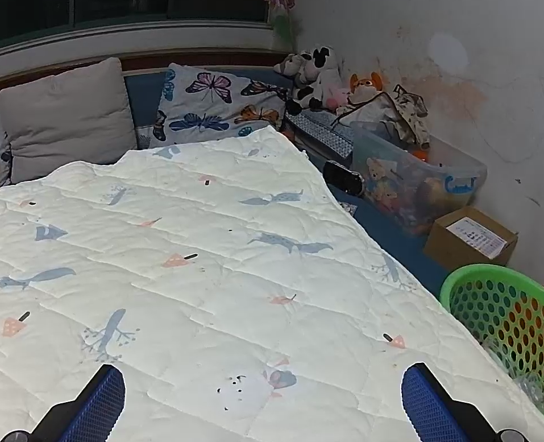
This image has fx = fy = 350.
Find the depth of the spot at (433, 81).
Approximately 1.164 m.
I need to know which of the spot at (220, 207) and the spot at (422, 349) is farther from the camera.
The spot at (220, 207) lies farther out.
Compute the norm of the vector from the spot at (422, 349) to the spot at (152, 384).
Roughly 0.226 m in a straight line.
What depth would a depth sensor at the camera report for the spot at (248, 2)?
The camera is 2.197 m from the spot at (248, 2).
